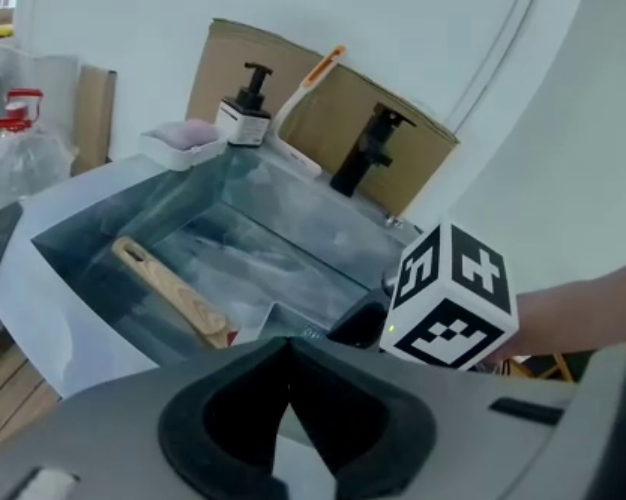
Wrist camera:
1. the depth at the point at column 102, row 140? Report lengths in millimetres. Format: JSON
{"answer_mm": 554}
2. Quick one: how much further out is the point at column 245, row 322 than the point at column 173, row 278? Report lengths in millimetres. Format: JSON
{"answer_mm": 81}
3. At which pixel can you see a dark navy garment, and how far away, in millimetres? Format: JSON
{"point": null, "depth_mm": null}
